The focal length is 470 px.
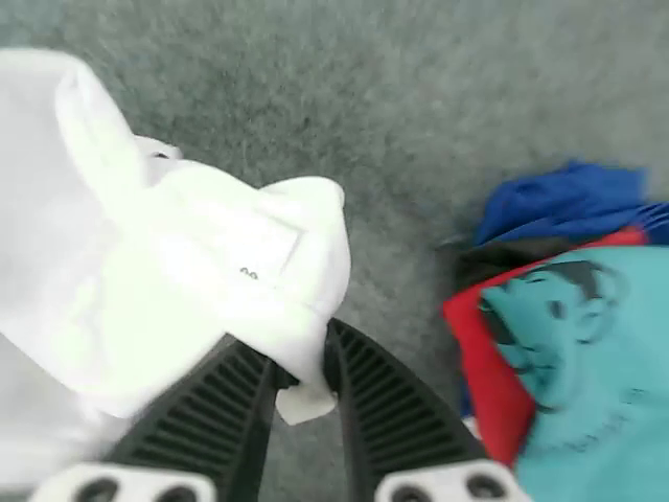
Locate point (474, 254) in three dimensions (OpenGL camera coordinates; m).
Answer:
(0.078, -0.002, -0.284)

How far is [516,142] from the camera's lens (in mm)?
319

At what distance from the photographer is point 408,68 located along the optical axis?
0.998ft

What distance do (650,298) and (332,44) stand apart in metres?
0.235

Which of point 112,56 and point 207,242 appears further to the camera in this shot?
point 112,56

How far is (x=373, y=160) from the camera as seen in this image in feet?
0.987

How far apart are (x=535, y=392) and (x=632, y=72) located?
244 mm

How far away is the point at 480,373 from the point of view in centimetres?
25.6

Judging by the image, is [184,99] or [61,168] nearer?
[61,168]

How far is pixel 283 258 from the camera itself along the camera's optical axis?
121 mm

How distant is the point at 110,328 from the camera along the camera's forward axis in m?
0.122

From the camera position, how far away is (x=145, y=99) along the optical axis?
274mm

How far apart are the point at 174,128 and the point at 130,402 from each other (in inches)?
7.67

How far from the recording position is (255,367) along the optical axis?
0.362ft

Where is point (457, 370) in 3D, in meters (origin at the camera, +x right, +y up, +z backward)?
(0.075, -0.079, -0.313)

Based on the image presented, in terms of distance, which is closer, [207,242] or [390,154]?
[207,242]

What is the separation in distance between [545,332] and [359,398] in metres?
0.163

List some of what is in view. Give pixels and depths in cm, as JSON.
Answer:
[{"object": "white shirt", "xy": [200, 263], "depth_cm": 11.9}, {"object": "grey table", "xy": [345, 94], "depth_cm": 29.7}]
